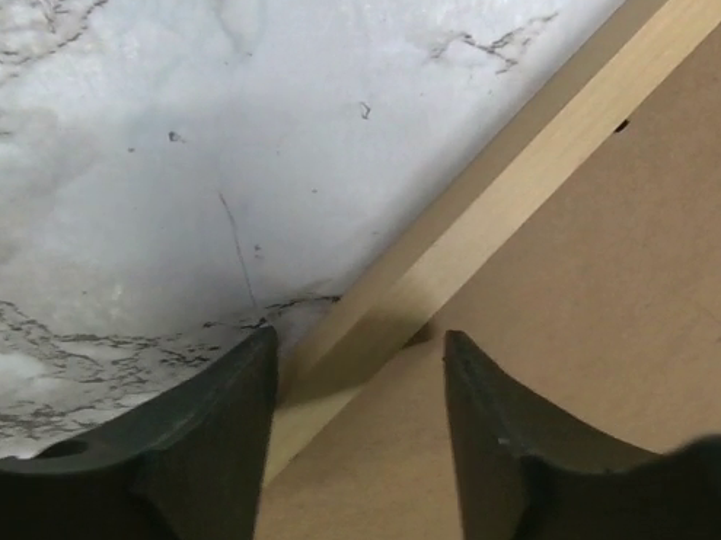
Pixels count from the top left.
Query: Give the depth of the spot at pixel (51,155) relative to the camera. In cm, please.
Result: I'd say 12.4 centimeters.
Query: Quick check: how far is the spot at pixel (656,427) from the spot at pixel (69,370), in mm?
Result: Around 193 millimeters.
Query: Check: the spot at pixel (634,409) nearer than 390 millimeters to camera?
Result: yes
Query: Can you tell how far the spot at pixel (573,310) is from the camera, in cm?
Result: Roughly 17.1 centimeters from the viewpoint.
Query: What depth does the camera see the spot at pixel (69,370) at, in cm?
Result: 14.5 centimeters or so.
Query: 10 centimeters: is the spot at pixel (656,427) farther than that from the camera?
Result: yes
